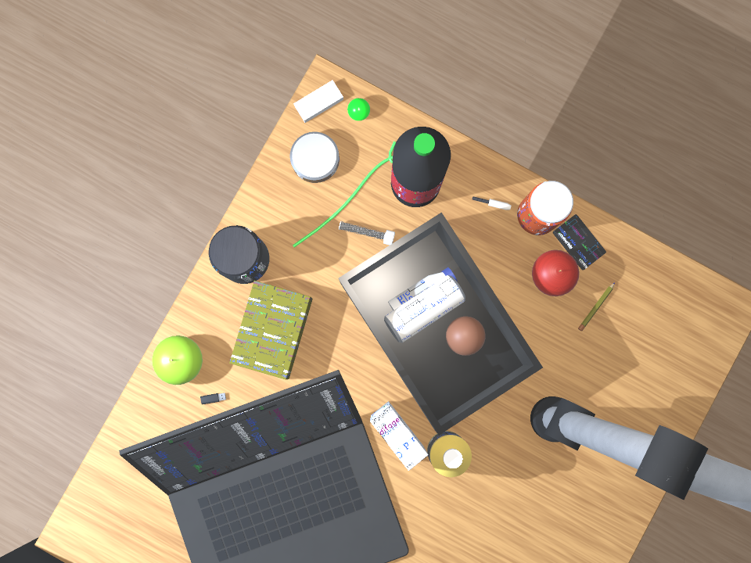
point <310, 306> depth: 1.68 metres
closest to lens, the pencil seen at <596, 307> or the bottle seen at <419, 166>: The bottle
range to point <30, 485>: 2.44 metres
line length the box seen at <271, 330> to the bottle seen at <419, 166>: 0.40 metres
